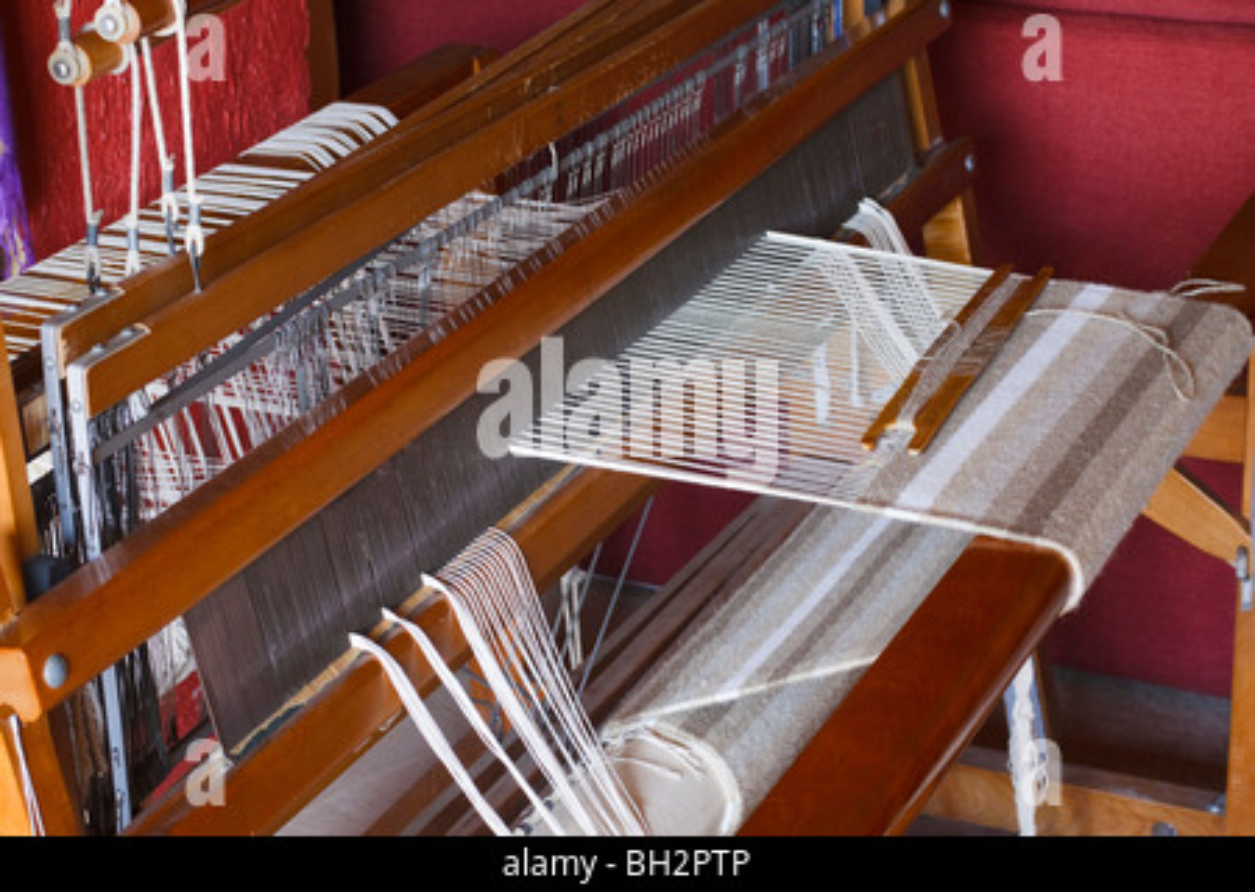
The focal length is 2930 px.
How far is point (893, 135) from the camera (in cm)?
361.0
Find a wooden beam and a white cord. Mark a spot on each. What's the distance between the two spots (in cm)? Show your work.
Wooden beam: pixel (369, 687), depth ≈ 253.1 cm
White cord: pixel (433, 734), depth ≈ 256.1 cm
Gap in the image plane ≈ 6.9 cm
Depth gap = 256.1 − 253.1 = 3.0 cm
Total distance = √(gap in the image plane² + depth gap²) = √(6.9² + 3.0²) = 7.5 cm
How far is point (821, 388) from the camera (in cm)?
293.0
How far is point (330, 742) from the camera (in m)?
2.491
